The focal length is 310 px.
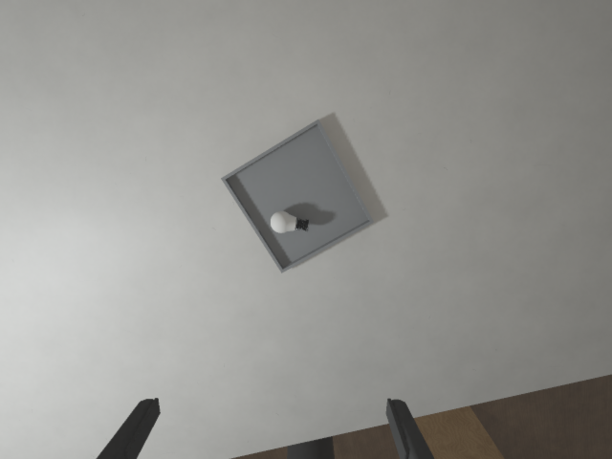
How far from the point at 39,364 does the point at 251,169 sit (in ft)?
1.428

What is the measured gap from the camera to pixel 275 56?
0.362 m

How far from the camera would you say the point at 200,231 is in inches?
16.24

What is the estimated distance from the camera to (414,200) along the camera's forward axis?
0.406m

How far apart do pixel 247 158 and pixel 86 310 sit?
0.318 meters

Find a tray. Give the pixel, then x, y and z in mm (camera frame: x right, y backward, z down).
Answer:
[300,192], at (-7, -399, -48)

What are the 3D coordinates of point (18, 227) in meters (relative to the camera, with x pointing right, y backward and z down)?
(-0.380, -0.407, -0.003)

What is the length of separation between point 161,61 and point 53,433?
585 millimetres

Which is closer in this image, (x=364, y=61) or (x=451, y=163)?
(x=364, y=61)

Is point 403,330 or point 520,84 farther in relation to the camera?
point 403,330

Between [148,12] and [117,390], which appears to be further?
[117,390]

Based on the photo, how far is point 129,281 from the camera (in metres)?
0.428

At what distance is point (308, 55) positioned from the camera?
362 millimetres

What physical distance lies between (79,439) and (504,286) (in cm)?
69.6

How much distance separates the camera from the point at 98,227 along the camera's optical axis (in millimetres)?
409

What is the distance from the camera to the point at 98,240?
41.3cm

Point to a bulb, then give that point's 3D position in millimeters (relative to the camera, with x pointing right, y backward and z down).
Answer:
[287,223], at (-23, -382, -8)

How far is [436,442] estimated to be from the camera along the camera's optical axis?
1.344m

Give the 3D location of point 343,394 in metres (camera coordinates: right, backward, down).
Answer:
(0.059, -0.480, 0.257)
